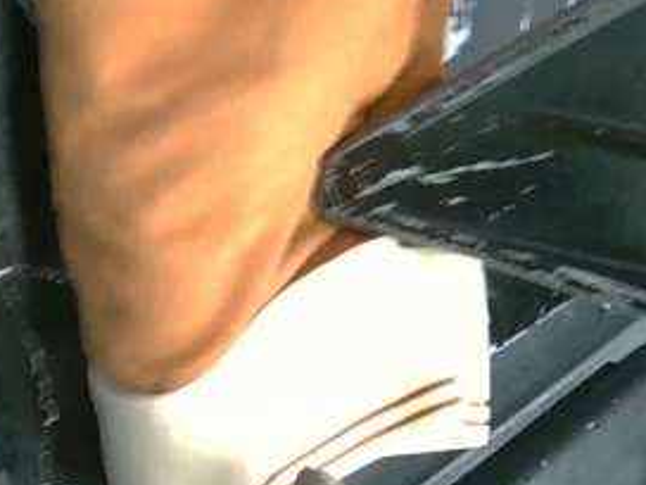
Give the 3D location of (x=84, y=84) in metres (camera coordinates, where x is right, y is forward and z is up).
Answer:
(-0.032, 0.126, 0.021)

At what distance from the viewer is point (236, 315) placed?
14.5 cm

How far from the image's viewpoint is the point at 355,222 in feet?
0.551

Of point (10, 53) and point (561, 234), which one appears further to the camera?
point (561, 234)

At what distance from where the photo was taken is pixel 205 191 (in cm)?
13.4

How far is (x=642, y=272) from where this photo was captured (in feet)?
0.525

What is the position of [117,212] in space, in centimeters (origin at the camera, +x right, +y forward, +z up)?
(-2.9, 13.0, 0.4)

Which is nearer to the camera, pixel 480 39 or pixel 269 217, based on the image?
pixel 269 217

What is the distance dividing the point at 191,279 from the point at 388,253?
0.044 meters

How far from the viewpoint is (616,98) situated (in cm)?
15.6

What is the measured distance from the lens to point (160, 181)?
130 millimetres

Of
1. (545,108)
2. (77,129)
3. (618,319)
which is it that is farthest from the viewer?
(618,319)

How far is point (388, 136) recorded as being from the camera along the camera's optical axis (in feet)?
0.540

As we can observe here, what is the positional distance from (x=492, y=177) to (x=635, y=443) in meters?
0.171

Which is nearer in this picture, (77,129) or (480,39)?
(77,129)

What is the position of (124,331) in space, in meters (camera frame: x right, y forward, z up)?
(-0.030, 0.138, -0.013)

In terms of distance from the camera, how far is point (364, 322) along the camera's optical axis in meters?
0.166

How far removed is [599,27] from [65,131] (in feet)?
0.271

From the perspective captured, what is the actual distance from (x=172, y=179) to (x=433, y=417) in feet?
0.239

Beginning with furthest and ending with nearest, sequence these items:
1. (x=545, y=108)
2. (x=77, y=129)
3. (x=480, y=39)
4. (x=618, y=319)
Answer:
(x=618, y=319)
(x=480, y=39)
(x=545, y=108)
(x=77, y=129)

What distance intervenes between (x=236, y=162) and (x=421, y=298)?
52 mm

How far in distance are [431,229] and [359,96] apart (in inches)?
1.03

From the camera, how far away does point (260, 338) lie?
152 mm
